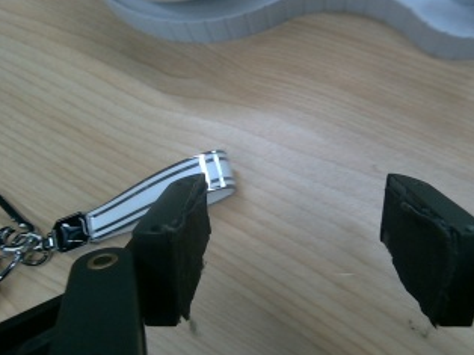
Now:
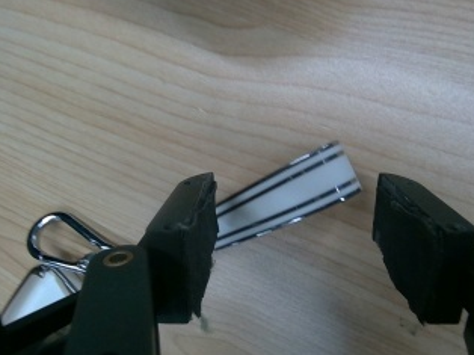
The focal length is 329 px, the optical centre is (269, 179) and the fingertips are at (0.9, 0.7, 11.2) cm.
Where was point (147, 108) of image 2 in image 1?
[96, 120]
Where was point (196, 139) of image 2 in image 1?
[128, 148]
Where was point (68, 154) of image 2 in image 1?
[19, 147]
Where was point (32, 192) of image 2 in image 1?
out of view
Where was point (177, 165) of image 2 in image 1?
[108, 165]
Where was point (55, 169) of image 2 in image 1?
[2, 157]
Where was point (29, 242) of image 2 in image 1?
out of view
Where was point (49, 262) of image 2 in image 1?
out of view
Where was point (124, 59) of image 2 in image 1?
[90, 85]
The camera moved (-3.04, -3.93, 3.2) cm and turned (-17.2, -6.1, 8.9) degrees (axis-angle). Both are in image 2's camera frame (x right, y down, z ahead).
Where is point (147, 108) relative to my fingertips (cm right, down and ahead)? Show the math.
In image 1: (96, 120)
Lens distortion: small
Without the rotation = (96, 120) rotated by (17.2, 6.1, -8.9) degrees = (110, 43)
Disparity in y = 43 - 108 = -65 px
Pixels from centre = 43 - 179 = -136 px
Depth = (focal length · move down - pixels from centre · move ahead) / disparity = (329 · (-3.93) - (-136) · 3.2) / (-65) = (-1292.97 - (-435.2)) / (-65) = -857.77 / (-65) = 13.2 cm
Right of the camera = (x - centre x) · depth / focal length = (147 - 269) · 13.2 / 329 = -4.9 cm
Down from the camera = (y - centre y) · depth / focal length = (108 - 179) · 13.2 / 329 = -2.8 cm
Offset = (right, down, depth) - fingertips = (-4.9, -2.8, 13.2) - (0.9, 0.7, 11.2) = (-5.8, -3.5, 2.0) cm
Would closing now pinch that exact spot? no
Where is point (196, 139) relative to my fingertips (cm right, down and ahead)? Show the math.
In image 1: (128, 148)
Lens distortion: small
Without the rotation = (128, 148) rotated by (17.2, 6.1, -8.9) degrees = (149, 67)
Disparity in y = 67 - 139 = -72 px
Pixels from centre = 67 - 179 = -112 px
Depth = (focal length · move down - pixels from centre · move ahead) / disparity = (329 · (-3.93) - (-112) · 3.2) / (-72) = (-1292.97 - (-358.4)) / (-72) = -934.57 / (-72) = 13.0 cm
Right of the camera = (x - centre x) · depth / focal length = (196 - 269) · 13.0 / 329 = -2.9 cm
Down from the camera = (y - centre y) · depth / focal length = (139 - 179) · 13.0 / 329 = -1.6 cm
Offset = (right, down, depth) - fingertips = (-2.9, -1.6, 13.0) - (0.9, 0.7, 11.2) = (-3.8, -2.3, 1.8) cm
Would closing now pinch that exact spot? no
